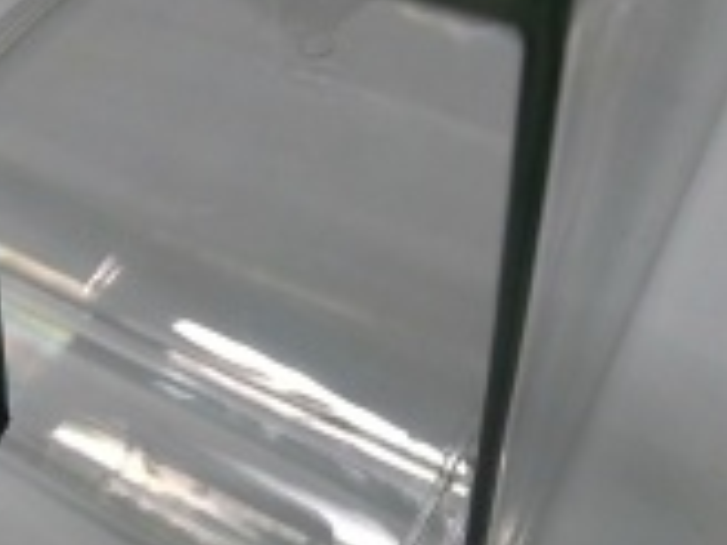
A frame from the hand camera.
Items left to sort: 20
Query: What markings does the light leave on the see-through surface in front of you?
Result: Bright white streaks of glare run diagonally across its lower part.
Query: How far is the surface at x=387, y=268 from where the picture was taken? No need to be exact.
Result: 17 centimeters.
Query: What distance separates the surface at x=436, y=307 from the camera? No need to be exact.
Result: 17 centimeters.
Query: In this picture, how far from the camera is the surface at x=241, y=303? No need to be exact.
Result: 17 centimeters.
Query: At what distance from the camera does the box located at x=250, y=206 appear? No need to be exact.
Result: 18 centimeters.
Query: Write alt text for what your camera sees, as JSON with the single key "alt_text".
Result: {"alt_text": "Blurry close-up of a clear, shiny plastic object with bright reflections and a dark strip, against a grey background"}
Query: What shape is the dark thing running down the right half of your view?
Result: A long, narrow strip
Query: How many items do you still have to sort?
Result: 20 items
